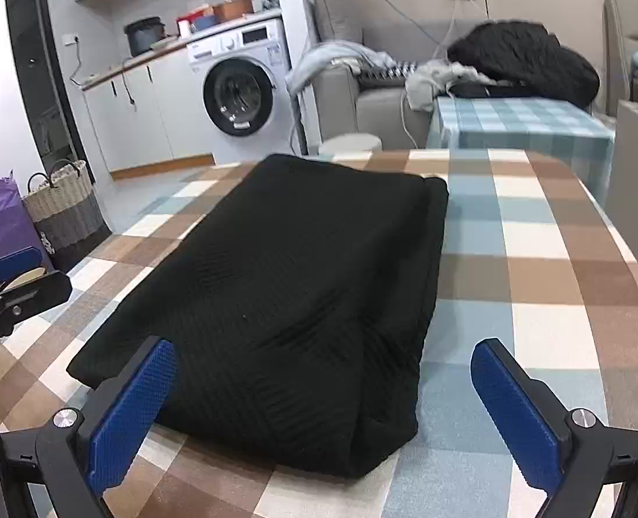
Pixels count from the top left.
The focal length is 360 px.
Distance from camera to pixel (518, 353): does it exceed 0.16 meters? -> yes
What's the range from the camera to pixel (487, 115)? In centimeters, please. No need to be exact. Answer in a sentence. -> Pixel (487, 115) appears at a camera distance of 110 centimeters.
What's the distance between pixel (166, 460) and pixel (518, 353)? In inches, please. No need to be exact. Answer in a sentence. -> The actual distance between pixel (166, 460) and pixel (518, 353) is close to 9 inches.
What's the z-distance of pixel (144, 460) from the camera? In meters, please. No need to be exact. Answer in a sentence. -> Relative to the camera, pixel (144, 460) sits at a depth of 0.18 meters.
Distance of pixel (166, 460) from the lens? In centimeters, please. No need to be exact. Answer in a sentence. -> Relative to the camera, pixel (166, 460) sits at a depth of 18 centimeters.
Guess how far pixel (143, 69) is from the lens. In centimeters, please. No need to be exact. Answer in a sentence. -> Pixel (143, 69) is at a depth of 211 centimeters.
